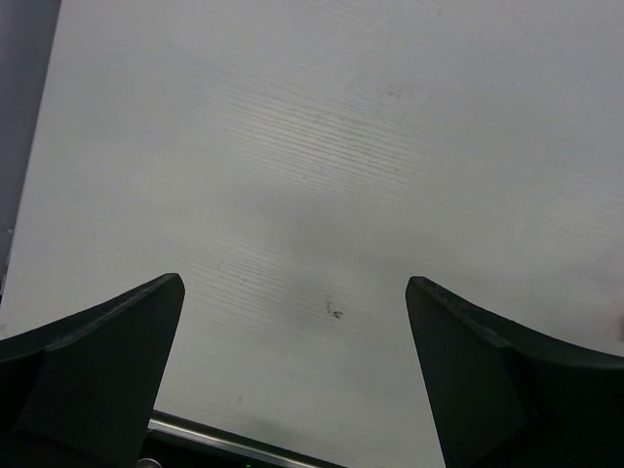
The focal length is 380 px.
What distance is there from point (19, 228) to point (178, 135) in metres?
0.162

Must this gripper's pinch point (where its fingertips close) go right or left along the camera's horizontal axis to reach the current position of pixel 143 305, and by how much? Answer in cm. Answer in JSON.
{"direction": "left", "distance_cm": 4.5}

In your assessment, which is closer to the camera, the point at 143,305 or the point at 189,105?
the point at 143,305

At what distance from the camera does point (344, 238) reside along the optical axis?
317 millimetres

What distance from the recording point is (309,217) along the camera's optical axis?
316 mm

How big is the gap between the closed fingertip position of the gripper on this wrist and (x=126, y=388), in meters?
0.068

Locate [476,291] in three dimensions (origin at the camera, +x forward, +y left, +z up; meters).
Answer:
(0.321, -0.142, -0.043)

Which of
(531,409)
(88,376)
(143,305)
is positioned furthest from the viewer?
(143,305)

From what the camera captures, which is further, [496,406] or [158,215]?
[158,215]

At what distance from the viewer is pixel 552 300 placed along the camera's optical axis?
0.320 meters

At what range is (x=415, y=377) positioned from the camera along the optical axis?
33.3 centimetres

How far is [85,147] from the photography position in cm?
31.3

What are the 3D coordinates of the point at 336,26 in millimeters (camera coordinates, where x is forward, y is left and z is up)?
(294, -22, 166)

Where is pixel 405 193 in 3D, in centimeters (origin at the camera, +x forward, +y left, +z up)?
(31.1, -7.9, 3.8)

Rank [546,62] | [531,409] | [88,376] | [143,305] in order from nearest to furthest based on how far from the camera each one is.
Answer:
[531,409], [88,376], [143,305], [546,62]

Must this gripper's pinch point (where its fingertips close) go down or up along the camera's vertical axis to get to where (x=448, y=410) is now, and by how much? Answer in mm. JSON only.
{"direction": "down", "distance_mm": 31}

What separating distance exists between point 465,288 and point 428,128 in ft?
0.447

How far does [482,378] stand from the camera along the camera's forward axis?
8.6 centimetres

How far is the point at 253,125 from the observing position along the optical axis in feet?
1.006

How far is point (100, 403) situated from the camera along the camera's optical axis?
9.3 centimetres

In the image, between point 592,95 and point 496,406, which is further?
point 592,95

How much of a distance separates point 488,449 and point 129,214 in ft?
1.021

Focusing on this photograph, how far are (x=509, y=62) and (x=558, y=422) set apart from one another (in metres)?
0.311

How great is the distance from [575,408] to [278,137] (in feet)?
0.920

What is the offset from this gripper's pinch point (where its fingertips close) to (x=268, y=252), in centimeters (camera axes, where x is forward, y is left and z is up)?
(17.1, 2.8, 0.7)

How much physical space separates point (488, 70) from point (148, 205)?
0.968 ft

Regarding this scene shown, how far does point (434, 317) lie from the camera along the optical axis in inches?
4.67
